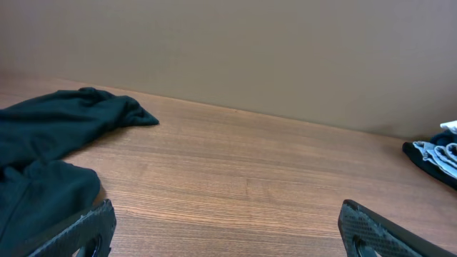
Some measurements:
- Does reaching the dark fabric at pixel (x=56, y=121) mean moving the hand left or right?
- Left.
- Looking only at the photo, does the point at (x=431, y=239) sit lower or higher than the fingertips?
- Lower.
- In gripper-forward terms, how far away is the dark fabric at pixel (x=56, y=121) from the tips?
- 26.0 centimeters.
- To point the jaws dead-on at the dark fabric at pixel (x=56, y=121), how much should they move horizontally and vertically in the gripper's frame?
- Left by 27.3 centimeters and down by 7.7 centimeters.
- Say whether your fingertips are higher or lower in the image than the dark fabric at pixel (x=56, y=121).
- Lower.
